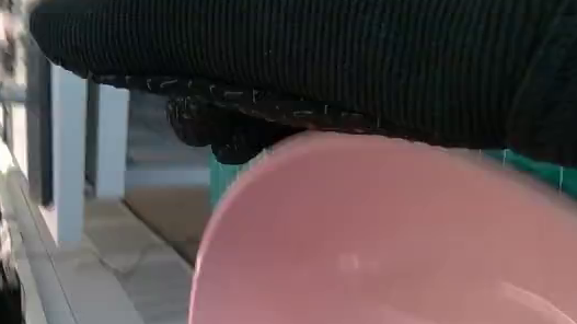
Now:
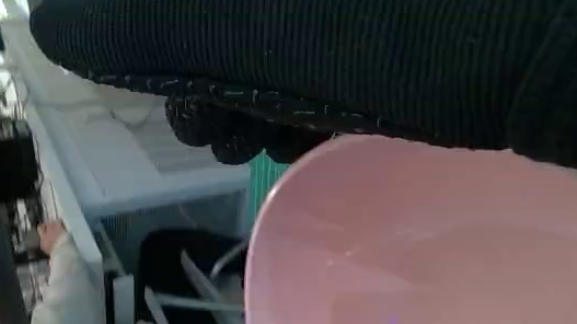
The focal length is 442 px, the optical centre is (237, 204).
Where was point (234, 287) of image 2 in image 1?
out of view
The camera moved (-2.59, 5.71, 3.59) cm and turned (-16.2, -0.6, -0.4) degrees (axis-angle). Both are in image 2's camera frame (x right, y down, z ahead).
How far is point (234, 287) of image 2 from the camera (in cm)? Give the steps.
Match in image 1: out of view, so can't triangulate
Depth ≈ 126.6 cm
